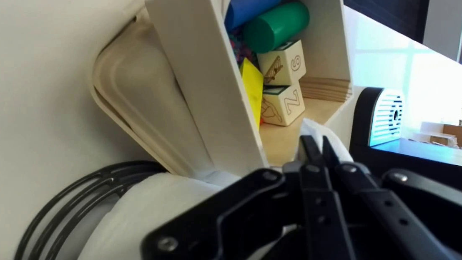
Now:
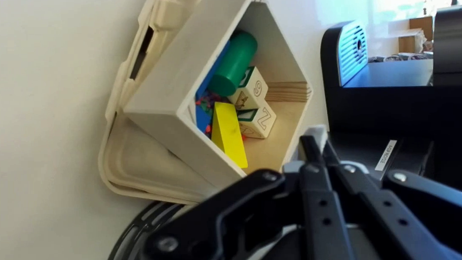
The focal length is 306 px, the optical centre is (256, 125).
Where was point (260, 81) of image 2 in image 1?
[300, 57]
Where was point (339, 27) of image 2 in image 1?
[380, 88]
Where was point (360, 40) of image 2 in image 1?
[397, 112]
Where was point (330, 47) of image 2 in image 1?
[367, 103]
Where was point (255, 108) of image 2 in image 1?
[286, 84]
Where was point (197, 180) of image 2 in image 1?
[193, 137]
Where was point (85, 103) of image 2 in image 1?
[106, 10]
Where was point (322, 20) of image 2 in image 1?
[365, 76]
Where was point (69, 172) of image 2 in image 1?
[55, 71]
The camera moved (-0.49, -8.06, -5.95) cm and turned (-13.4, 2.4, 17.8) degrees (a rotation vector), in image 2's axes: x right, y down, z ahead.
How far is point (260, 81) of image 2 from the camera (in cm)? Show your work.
Match in image 1: (300, 57)
Lens distortion: small
Without the rotation = (300, 57) rotated by (13.4, -2.4, -17.8) degrees = (254, -32)
Disparity in y = -32 - 81 = -113 px
Pixels from centre = -32 - 125 = -157 px
Depth = (focal length × move down - pixels from centre × move ahead) / disparity = (306 × (-8.06) - (-157) × (-5.95)) / (-113) = (-2466.36 - 934.15) / (-113) = -3400.51 / (-113) = 30.1 cm
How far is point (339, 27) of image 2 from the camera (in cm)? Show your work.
Match in image 1: (380, 88)
Lens distortion: small
Without the rotation = (380, 88) rotated by (13.4, -2.4, -17.8) degrees = (344, -23)
Disparity in y = -23 - 27 = -50 px
Pixels from centre = -23 - 125 = -148 px
Depth = (focal length × move down - pixels from centre × move ahead) / disparity = (306 × (-8.06) - (-148) × (-5.95)) / (-50) = (-2466.36 - 880.6) / (-50) = -3346.96 / (-50) = 66.9 cm
